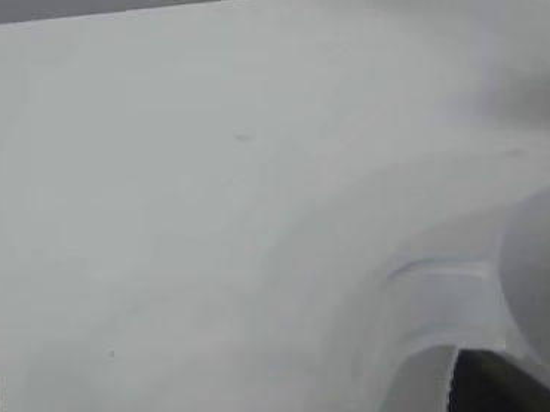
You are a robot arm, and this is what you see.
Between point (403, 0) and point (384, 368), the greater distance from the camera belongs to point (403, 0).
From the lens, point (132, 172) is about 26.8 cm away.
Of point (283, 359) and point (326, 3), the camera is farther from point (326, 3).
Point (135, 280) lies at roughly 22.5 cm from the camera.
